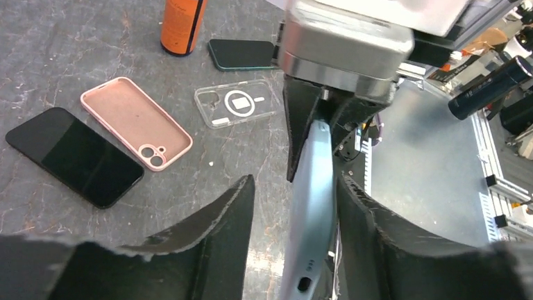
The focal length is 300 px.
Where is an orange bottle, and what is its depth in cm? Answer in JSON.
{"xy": [184, 14], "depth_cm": 45.0}
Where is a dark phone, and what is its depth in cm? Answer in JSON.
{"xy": [243, 53], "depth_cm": 59.5}
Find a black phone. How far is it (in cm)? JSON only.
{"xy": [72, 156], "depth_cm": 37.2}
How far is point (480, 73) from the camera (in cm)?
84.2
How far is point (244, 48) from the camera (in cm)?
60.5
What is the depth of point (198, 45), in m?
0.559
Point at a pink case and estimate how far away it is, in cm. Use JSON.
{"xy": [134, 121], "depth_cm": 43.4}
